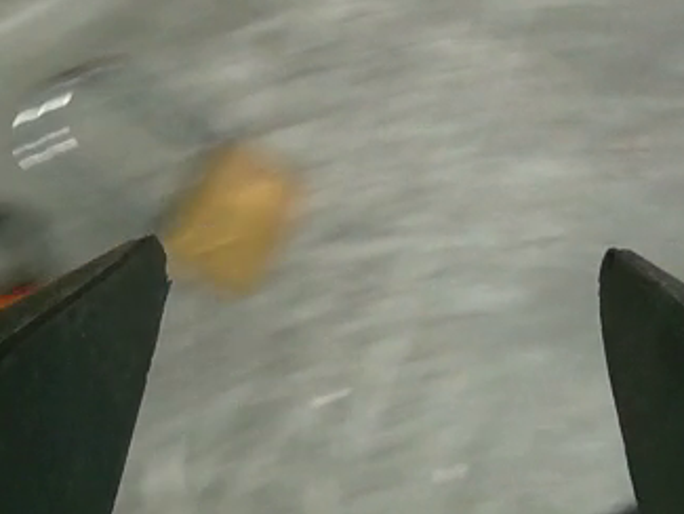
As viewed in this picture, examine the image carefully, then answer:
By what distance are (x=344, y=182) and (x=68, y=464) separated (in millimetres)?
286

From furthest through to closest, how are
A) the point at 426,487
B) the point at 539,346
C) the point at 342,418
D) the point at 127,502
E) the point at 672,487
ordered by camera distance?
the point at 539,346, the point at 426,487, the point at 342,418, the point at 127,502, the point at 672,487

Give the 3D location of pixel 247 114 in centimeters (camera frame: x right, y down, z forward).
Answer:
(-4.0, -6.1, 35.4)

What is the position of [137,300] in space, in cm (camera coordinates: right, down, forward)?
(-3.3, 0.7, 14.0)

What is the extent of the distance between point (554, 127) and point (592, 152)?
41mm

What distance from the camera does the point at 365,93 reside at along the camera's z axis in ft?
1.277

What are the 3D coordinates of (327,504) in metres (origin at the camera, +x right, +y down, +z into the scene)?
(-0.006, 0.121, 0.425)

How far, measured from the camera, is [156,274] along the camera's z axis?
15.1 cm

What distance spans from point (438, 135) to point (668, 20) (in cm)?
22.3

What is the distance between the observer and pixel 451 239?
0.442 metres

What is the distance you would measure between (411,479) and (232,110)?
226 millimetres

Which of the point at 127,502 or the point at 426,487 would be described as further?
the point at 426,487

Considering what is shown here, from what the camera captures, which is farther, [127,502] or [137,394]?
[127,502]

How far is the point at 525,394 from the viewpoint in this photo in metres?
0.504

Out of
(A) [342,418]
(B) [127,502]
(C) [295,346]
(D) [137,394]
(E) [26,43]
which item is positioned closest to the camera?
(D) [137,394]

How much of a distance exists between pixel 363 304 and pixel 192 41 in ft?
0.506

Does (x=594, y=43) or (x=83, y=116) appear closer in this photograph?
(x=83, y=116)

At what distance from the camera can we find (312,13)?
36.3 centimetres

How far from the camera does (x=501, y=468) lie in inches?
19.84

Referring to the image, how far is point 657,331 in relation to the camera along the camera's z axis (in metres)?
0.114

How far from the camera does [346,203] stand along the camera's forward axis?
0.395m

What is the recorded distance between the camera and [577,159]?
494 mm

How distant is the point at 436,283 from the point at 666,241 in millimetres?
224
